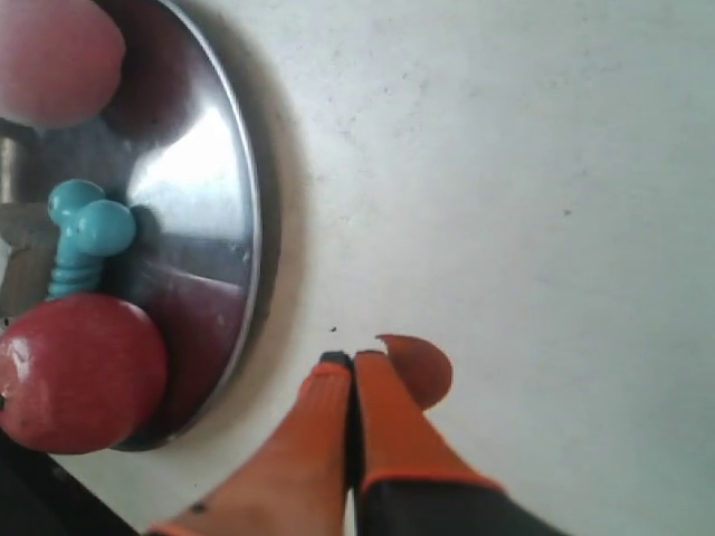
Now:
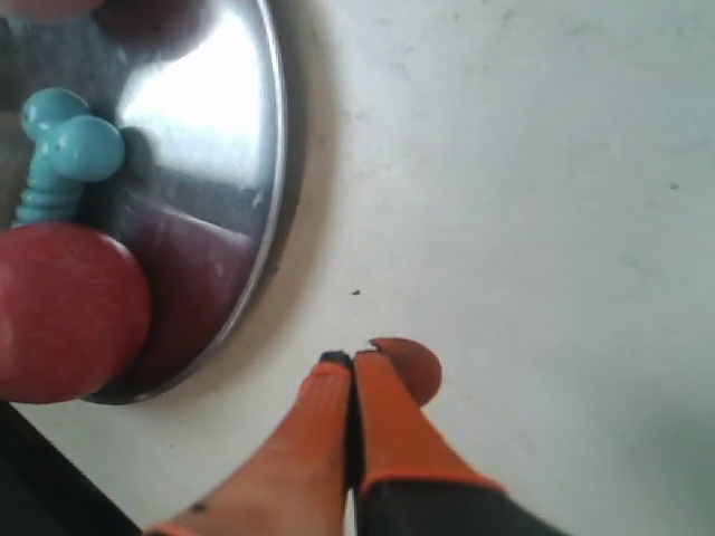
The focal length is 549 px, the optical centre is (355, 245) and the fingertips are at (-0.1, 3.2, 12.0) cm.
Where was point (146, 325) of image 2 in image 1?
[164, 376]
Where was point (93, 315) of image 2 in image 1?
[114, 371]
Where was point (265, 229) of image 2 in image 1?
[251, 278]
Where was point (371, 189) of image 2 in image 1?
[335, 238]
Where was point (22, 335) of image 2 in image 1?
[56, 394]
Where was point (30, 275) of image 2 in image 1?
[60, 341]
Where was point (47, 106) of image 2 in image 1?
[68, 195]
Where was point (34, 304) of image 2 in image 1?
[64, 365]
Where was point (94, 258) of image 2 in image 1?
[113, 321]
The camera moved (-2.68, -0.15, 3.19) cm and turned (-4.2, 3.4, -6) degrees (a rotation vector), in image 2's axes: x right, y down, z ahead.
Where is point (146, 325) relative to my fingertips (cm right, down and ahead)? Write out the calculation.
Same point in image 1: (164, 376)
Lens distortion: small
With the camera's turn undone = (164, 376) rotated by (4.2, -3.4, 6) degrees = (119, 314)
Disparity in x = 119 - 146 = -27 px
Pixels from centre = 119 - 355 = -236 px
Depth = (focal length * move right - pixels from centre * move ahead) / disparity = (549 * (-2.68) - (-236) * 3.19) / (-27) = (-1471.32 - (-752.84)) / (-27) = -718.48 / (-27) = 26.6 cm
Right of the camera = (x - centre x) * depth / focal length = (146 - 355) * 26.6 / 549 = -10.1 cm
Down from the camera = (y - centre y) * depth / focal length = (325 - 245) * 26.6 / 549 = 3.9 cm
Offset = (right, down, depth) - fingertips = (-10.1, 3.9, 26.6) - (-0.1, 3.2, 12.0) = (-10.0, 0.7, 14.6) cm
Would closing now pinch that exact spot? no
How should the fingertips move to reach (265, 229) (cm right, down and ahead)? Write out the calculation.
Same point in image 1: (251, 278)
Lens distortion: small
With the camera's turn undone = (251, 278) rotated by (4.2, -3.4, 6) degrees = (216, 225)
Disparity in x = 216 - 265 = -49 px
Pixels from centre = 216 - 355 = -139 px
Depth = (focal length * move right - pixels from centre * move ahead) / disparity = (549 * (-2.68) - (-139) * 3.19) / (-49) = (-1471.32 - (-443.41)) / (-49) = -1027.91 / (-49) = 21.0 cm
Right of the camera = (x - centre x) * depth / focal length = (265 - 355) * 21.0 / 549 = -3.4 cm
Down from the camera = (y - centre y) * depth / focal length = (229 - 245) * 21.0 / 549 = -0.6 cm
Offset = (right, down, depth) - fingertips = (-3.4, -0.6, 21.0) - (-0.1, 3.2, 12.0) = (-3.3, -3.8, 9.0) cm
Would closing now pinch that exact spot? no
